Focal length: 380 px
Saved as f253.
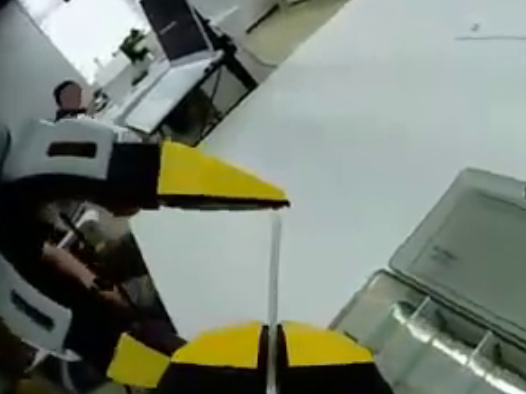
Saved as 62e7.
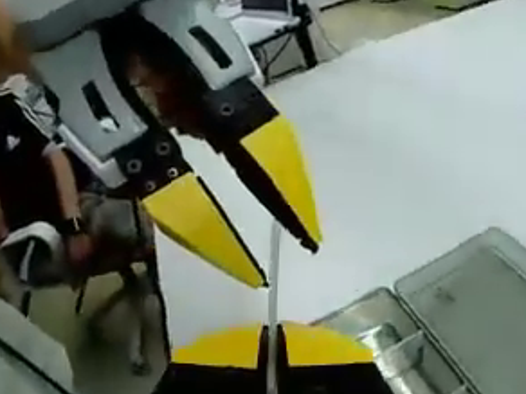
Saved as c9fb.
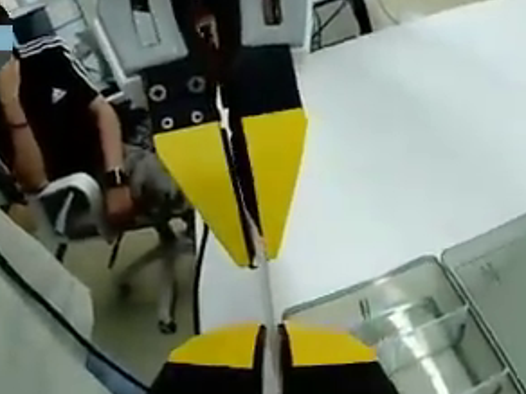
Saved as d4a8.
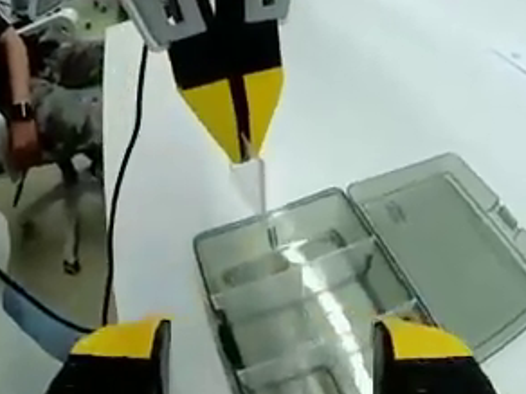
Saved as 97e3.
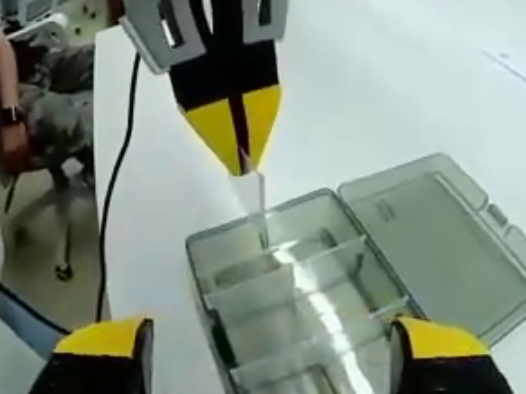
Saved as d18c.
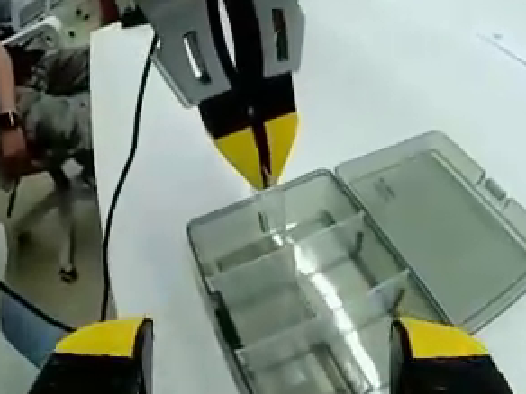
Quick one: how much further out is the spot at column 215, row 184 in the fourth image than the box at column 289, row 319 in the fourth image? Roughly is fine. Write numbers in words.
Ten centimetres
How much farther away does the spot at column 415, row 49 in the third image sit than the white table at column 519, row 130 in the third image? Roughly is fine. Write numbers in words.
Twenty-seven centimetres
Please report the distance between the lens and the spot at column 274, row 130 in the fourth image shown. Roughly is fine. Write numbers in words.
Forty-one centimetres
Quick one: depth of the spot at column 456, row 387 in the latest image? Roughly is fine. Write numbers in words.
Seven centimetres
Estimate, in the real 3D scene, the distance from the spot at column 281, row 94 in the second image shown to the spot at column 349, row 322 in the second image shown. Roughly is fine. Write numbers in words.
Fifty-eight centimetres
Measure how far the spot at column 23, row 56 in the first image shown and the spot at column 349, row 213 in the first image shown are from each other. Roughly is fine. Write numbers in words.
Four hundred thirty-seven centimetres
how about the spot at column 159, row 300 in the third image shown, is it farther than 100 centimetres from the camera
Yes
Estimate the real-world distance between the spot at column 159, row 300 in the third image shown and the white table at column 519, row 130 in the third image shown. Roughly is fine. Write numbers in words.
One hundred thirty centimetres
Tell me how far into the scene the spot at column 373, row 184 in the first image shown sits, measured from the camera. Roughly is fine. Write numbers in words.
Forty-one centimetres
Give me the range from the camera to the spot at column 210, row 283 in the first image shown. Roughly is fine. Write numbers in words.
Forty-eight centimetres
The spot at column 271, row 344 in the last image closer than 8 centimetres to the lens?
No
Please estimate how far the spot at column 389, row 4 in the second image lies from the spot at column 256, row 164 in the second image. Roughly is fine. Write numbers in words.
Four hundred seventy-six centimetres
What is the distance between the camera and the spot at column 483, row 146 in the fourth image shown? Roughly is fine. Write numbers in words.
Thirty-five centimetres
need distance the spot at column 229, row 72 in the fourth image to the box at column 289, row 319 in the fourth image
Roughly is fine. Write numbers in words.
Eighteen centimetres
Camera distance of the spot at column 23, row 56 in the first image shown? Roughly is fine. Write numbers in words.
Three hundred forty-three centimetres
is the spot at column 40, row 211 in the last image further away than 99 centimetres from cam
Yes
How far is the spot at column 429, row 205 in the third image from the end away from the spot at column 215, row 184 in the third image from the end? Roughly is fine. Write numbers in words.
Twenty centimetres
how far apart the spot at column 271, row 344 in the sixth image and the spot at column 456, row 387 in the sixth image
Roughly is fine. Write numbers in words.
Fifteen centimetres
